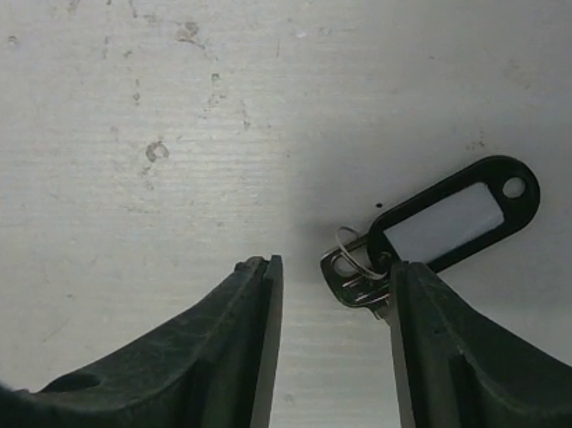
What's the end-to-end length of the white label? I need it in mm. 29 millimeters
What does the white label measure across? I need it in mm. 13 millimeters
Can you tell how far the white label is from the camera? I need it in mm. 162 millimeters
